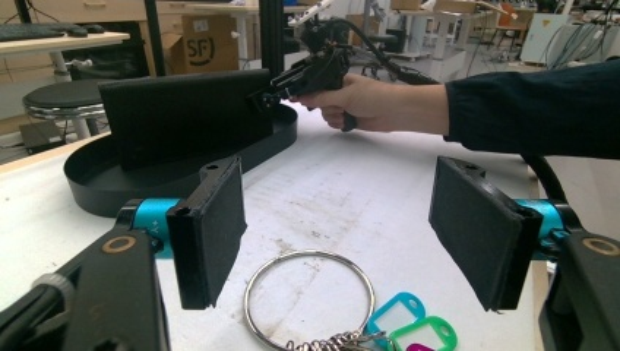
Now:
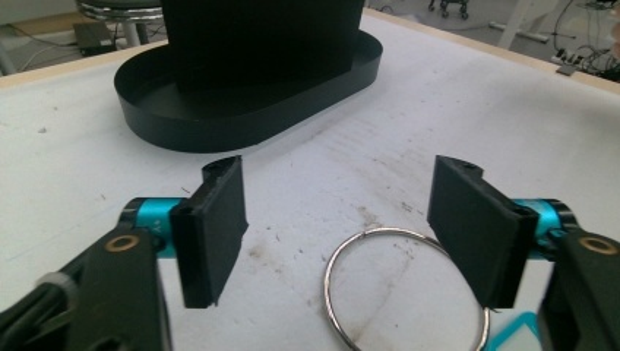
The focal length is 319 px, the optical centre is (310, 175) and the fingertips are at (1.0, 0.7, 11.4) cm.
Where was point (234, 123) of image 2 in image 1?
[170, 187]
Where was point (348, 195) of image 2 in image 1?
[268, 232]
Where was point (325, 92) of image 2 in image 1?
[249, 155]
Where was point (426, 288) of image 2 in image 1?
[328, 291]
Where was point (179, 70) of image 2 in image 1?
[122, 152]
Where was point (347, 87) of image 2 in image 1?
[271, 147]
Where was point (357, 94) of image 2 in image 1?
[280, 154]
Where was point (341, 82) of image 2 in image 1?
[265, 144]
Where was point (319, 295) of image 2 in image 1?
[241, 309]
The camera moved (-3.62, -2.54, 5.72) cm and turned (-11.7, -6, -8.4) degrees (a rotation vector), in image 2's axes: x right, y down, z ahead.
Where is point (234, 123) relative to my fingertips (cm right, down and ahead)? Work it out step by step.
In image 1: (170, 187)
Lens distortion: small
Corrected for the turn = (170, 187) rotated by (11.7, 6, 8.4) degrees = (210, 104)
Disparity in x = 210 − 234 = -24 px
Pixels from centre = 210 − 310 = -100 px
Depth = (focal length × move right − pixels from centre × move ahead) / disparity = (319 × (-3.62) − (-100) × 5.72) / (-24) = (-1154.78 − (-572)) / (-24) = -582.78 / (-24) = 24.3 cm
Right of the camera = (x − centre x) × depth / focal length = (234 − 310) × 24.3 / 319 = -5.8 cm
Down from the camera = (y − centre y) × depth / focal length = (123 − 175) × 24.3 / 319 = -4.0 cm
Offset = (right, down, depth) − fingertips = (-5.8, -4.0, 24.3) − (1.0, 0.7, 11.4) = (-6.8, -4.7, 12.9) cm
If I closed now, would that point be between the fingertips? no
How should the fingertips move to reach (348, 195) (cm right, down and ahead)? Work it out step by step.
In image 1: (268, 232)
Lens distortion: small
Corrected for the turn = (268, 232) rotated by (11.7, 6, 8.4) degrees = (299, 162)
Disparity in x = 299 − 348 = -49 px
Pixels from centre = 299 − 310 = -11 px
Depth = (focal length × move right − pixels from centre × move ahead) / disparity = (319 × (-3.62) − (-11) × 5.72) / (-49) = (-1154.78 − (-62.92)) / (-49) = -1091.86 / (-49) = 22.3 cm
Right of the camera = (x − centre x) × depth / focal length = (348 − 310) × 22.3 / 319 = 2.7 cm
Down from the camera = (y − centre y) × depth / focal length = (195 − 175) × 22.3 / 319 = 1.4 cm
Offset = (right, down, depth) − fingertips = (2.7, 1.4, 22.3) − (1.0, 0.7, 11.4) = (1.7, 0.7, 10.9) cm
If I closed now, would that point be between the fingertips? no
